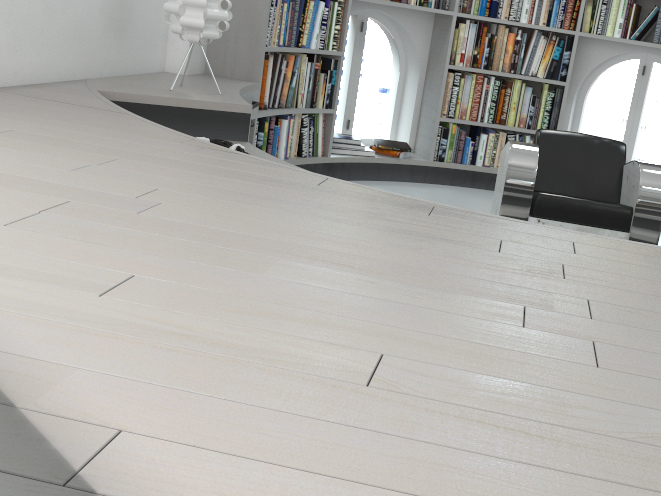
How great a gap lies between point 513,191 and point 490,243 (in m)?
2.31

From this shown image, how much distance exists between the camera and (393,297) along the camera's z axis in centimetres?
166

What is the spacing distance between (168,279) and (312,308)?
26cm

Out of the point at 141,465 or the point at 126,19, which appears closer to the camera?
the point at 141,465

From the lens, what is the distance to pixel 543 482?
1.05 m

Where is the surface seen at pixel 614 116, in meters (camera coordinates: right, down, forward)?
(9.67, -4.48, 29.46)

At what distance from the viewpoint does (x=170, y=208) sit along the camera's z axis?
2.08 metres

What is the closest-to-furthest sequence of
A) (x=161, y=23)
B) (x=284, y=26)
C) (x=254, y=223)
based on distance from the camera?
(x=254, y=223), (x=161, y=23), (x=284, y=26)

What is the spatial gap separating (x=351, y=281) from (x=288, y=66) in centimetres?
412

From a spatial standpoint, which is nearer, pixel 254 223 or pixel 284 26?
pixel 254 223

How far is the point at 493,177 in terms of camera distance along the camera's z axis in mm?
6730

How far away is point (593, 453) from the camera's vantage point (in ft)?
3.75

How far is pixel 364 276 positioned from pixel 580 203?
114 inches

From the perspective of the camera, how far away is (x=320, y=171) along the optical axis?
6.14 metres

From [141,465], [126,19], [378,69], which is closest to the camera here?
[141,465]

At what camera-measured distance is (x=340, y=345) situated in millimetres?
1399

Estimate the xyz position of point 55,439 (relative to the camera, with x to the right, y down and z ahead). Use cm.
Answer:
(-30, 21, 102)

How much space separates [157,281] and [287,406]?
0.50m

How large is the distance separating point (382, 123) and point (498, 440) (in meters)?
26.4

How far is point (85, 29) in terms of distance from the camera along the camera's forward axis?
4.11 meters

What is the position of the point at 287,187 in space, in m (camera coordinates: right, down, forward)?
(-0.12, -0.17, 2.49)

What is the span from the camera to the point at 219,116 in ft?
13.5

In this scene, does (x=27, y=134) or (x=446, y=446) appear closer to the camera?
(x=446, y=446)
